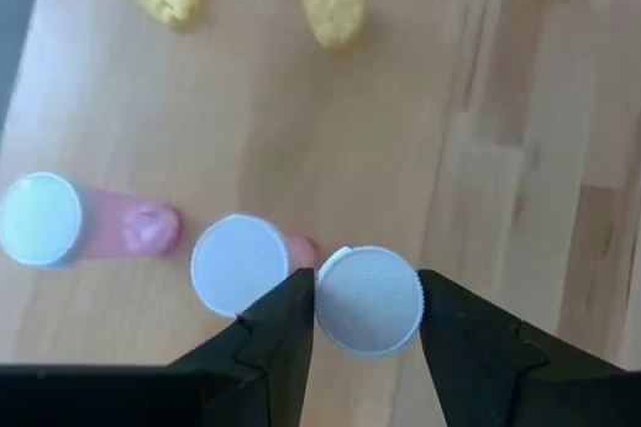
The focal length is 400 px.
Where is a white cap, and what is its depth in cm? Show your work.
Location: (241, 261)
Edge pixels: (197, 292), (276, 229)
Size in the image = sqrt((276 - 197)**2 + (292 - 229)**2) = 101 px
Physical size ~ 2.6 cm
Depth = focal length * physical size / size in the image = 400 * 2.6 / 101 = 10.3 cm
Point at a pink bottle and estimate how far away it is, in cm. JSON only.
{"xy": [66, 221], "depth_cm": 11.0}
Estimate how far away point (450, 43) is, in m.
0.159
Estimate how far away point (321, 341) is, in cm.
15.8
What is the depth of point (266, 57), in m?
0.168
